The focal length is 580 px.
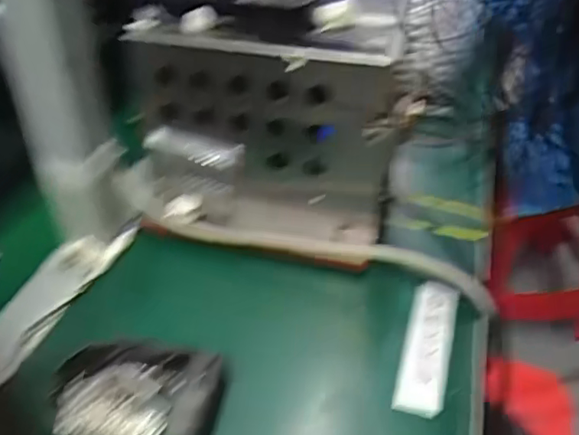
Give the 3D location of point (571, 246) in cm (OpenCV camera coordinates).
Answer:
(59.5, 6.2, 125.8)

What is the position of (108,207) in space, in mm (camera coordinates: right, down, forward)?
(-147, -8, 468)

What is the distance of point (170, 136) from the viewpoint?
458mm

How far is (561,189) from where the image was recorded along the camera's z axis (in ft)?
3.379

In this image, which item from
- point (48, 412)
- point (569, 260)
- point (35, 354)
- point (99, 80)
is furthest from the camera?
point (569, 260)

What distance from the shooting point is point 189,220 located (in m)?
0.474

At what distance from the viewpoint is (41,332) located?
1.326 ft

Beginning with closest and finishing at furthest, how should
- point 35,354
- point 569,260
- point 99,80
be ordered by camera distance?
point 35,354 → point 99,80 → point 569,260

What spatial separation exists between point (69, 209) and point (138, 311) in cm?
10.3

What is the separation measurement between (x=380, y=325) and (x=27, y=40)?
31.4 cm

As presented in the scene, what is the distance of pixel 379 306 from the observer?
0.441 m

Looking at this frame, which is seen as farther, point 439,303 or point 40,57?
point 439,303

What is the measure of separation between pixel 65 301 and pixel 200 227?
0.117 m

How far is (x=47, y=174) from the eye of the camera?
43.7 cm

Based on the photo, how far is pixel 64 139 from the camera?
417 millimetres

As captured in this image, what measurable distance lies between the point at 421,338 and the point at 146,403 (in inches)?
7.54

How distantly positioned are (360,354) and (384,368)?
0.019 meters

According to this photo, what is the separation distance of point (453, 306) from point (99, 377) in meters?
0.254

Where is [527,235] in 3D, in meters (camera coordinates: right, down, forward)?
(0.499, 0.038, 1.246)

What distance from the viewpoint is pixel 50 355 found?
387 millimetres

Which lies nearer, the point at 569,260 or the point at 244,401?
the point at 244,401

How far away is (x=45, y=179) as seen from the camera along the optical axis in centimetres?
44.0

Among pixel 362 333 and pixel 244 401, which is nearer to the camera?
pixel 244 401
